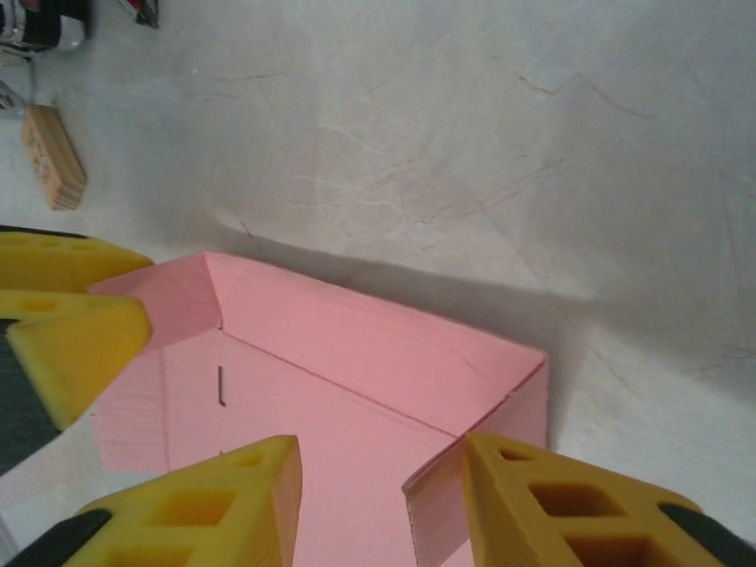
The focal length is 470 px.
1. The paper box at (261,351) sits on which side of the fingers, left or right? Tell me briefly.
From the hand's current position, the paper box at (261,351) is to the left.
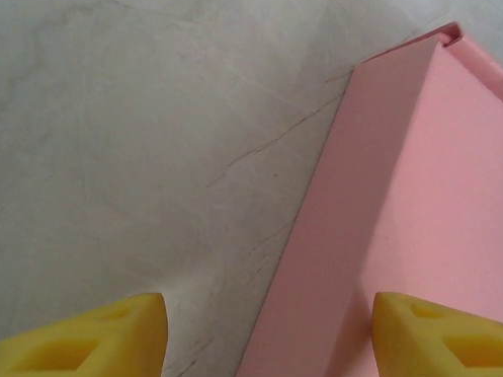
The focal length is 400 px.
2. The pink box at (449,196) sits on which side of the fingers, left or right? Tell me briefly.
From the hand's current position, the pink box at (449,196) is to the right.
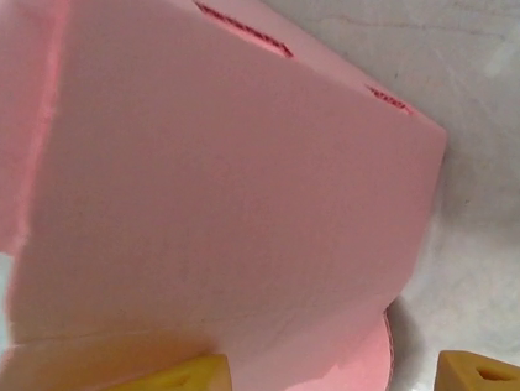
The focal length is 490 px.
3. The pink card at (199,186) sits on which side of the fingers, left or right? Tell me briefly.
From the hand's current position, the pink card at (199,186) is to the left.
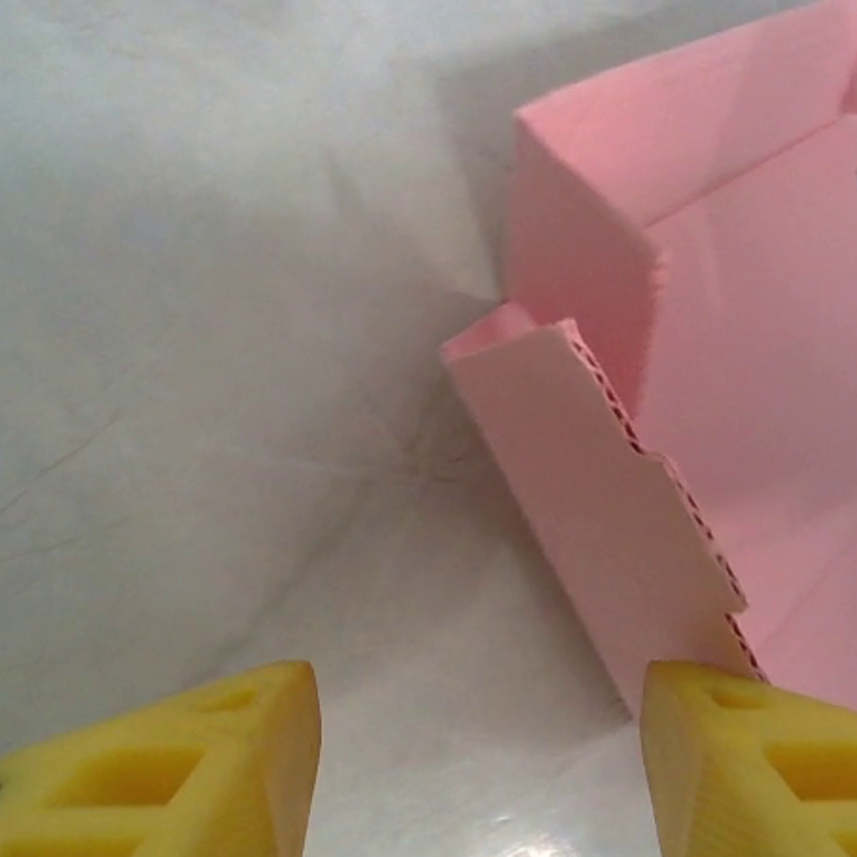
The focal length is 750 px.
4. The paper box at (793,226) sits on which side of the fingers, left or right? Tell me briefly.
From the hand's current position, the paper box at (793,226) is to the right.
